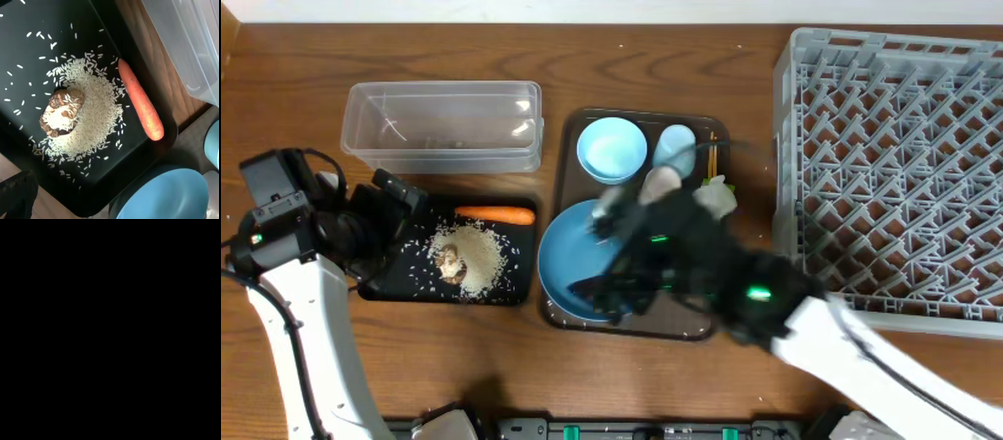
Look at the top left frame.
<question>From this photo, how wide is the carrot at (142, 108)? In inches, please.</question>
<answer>0.9</answer>
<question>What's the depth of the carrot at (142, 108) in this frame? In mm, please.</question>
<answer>284</answer>
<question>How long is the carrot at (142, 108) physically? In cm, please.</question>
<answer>13.2</answer>
